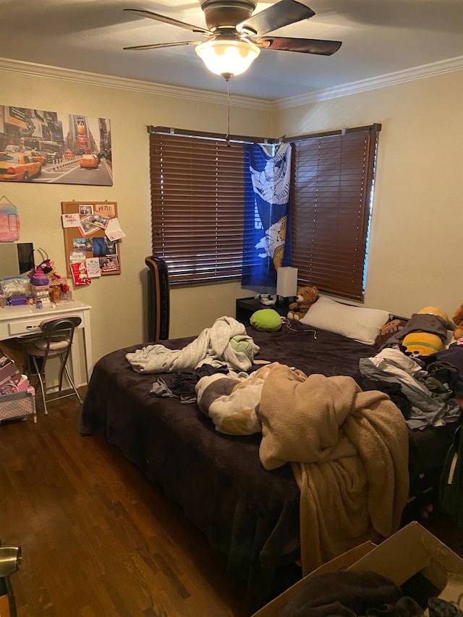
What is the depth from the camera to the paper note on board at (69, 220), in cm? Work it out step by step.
Opposite edges: (61, 220), (80, 220)
True size across the line of sight ≈ 14.5 cm
Size in pixels = 80 - 61 = 19 px
Focal length ≈ 450 px
Distance from the camera = focal length * true size / size in pixels = 450 * 14.5 / 19 = 343.4 cm
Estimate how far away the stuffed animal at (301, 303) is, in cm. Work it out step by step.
Opposite edges: (313, 286), (294, 320)
True size across the line of sight ≈ 35.8 cm
Size in pixels = sqrt((313 - 294)^2 + (320 - 286)^2) = 39 px
Distance from the camera = focal length * true size / size in pixels = 450 * 35.8 / 39 = 413.1 cm
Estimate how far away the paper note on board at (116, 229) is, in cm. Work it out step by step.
Opposite edges: (109, 219), (119, 240)
True size across the line of sight ≈ 19.4 cm
Size in pixels = sqrt((119 - 109)^2 + (240 - 219)^2) = 23 px
Distance from the camera = focal length * true size / size in pixels = 450 * 19.4 / 23 = 379.6 cm
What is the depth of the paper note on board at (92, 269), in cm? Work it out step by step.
Opposite edges: (91, 258), (95, 278)
True size across the line of sight ≈ 17.1 cm
Size in pixels = sqrt((95 - 91)^2 + (278 - 258)^2) = 20 px
Distance from the camera = focal length * true size / size in pixels = 450 * 17.1 / 20 = 384.8 cm
